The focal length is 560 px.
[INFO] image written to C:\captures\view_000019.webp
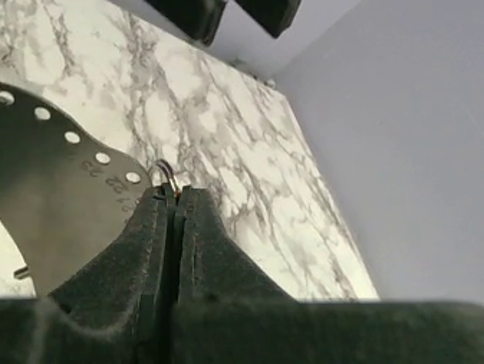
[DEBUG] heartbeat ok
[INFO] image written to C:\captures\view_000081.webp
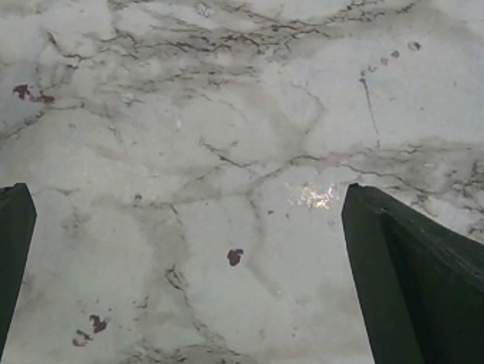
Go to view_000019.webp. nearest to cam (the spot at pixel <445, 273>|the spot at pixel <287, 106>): The spot at pixel <445, 273>.
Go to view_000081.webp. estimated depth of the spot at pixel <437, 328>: 10 cm.
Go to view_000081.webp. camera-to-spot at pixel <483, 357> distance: 8 cm.
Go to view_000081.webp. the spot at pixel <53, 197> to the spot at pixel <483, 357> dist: 26 cm.
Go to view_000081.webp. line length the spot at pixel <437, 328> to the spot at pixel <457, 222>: 22 cm.
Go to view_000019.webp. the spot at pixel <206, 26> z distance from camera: 15 cm.
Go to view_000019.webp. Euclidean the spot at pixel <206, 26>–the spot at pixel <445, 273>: 71 cm.
